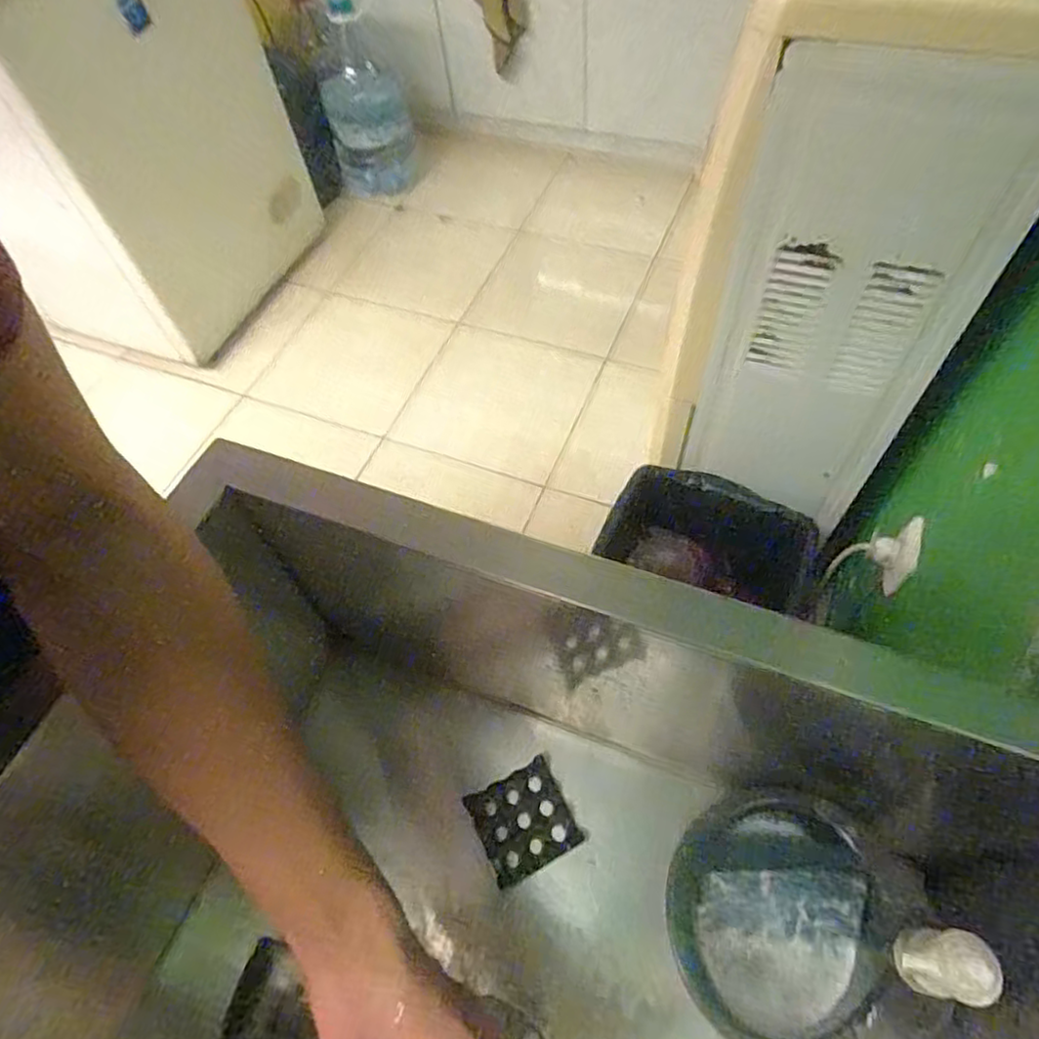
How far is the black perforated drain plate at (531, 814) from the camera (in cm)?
51.8
